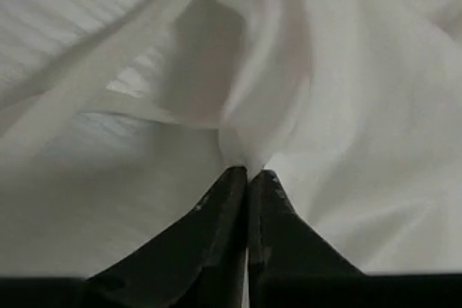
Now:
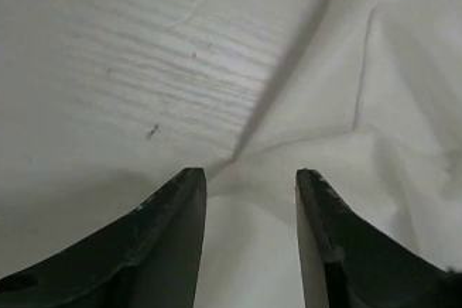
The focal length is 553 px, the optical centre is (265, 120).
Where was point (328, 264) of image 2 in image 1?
on the gripper
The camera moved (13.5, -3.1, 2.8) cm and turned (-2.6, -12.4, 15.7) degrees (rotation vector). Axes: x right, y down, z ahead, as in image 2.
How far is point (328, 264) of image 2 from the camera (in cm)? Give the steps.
Same point in image 1: it moves with the camera, so can't triangulate
Estimated depth ≈ 8.3 cm
